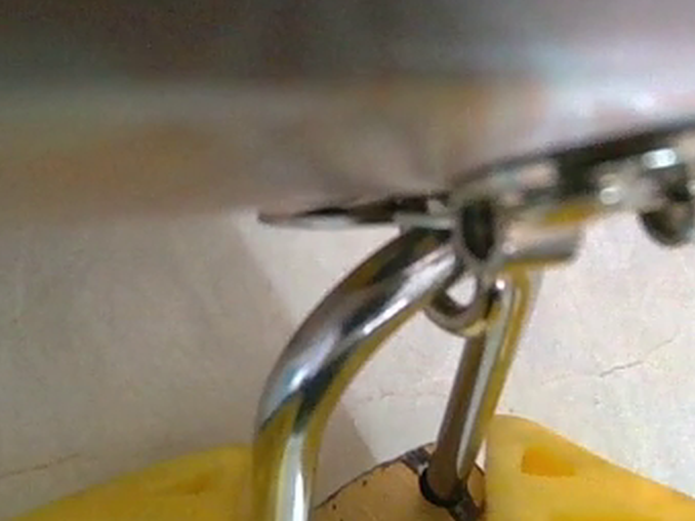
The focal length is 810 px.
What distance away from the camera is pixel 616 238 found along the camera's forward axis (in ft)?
0.420

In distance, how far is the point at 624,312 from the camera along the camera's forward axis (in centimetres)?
12.9

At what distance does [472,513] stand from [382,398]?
2.7 centimetres

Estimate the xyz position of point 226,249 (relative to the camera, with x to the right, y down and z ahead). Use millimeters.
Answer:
(-15, -2, 99)

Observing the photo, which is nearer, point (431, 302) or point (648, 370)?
point (431, 302)

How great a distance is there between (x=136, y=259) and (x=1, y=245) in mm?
15

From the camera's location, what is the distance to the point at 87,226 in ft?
0.301

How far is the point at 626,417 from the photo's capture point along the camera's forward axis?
5.05 inches

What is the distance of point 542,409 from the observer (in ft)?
0.398

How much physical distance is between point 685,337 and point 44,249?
0.101 m

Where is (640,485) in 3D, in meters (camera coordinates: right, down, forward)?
(0.028, 0.021, 0.078)

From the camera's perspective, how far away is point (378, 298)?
6.3cm

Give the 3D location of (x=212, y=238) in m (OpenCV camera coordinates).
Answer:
(-0.016, -0.003, 0.098)

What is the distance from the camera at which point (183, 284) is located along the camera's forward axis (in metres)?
0.097

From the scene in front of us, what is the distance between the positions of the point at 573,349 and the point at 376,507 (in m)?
0.049

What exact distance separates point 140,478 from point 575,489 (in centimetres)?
4.2

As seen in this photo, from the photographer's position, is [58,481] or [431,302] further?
[58,481]

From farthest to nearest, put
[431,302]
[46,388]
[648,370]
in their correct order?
1. [648,370]
2. [46,388]
3. [431,302]

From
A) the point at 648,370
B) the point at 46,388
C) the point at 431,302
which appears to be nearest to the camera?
the point at 431,302

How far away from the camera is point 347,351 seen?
6.4cm

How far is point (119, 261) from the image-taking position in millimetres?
94

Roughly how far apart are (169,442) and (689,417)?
86mm
